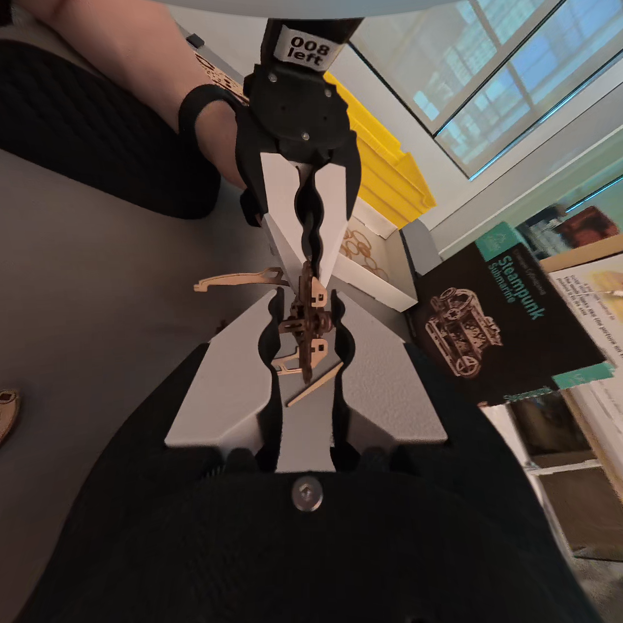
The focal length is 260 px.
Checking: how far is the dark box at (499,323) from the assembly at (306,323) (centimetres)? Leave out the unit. 25.6
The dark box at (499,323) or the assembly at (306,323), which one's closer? assembly
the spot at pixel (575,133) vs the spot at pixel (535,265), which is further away spot at pixel (575,133)
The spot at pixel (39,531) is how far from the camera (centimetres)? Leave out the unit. 11.4
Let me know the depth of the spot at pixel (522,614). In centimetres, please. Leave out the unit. 3.7
